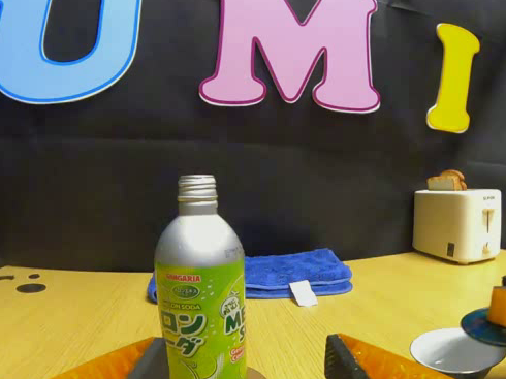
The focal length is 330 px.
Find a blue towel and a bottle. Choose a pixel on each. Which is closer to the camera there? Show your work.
Blue towel: at (314, 264), depth ≈ 57.7 cm
Bottle: at (199, 252), depth ≈ 20.3 cm
Compare the depths: 20.3 < 57.7
Closer to the camera: bottle
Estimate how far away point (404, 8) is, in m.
0.60
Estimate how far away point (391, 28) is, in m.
0.60
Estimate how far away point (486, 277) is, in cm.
47.9
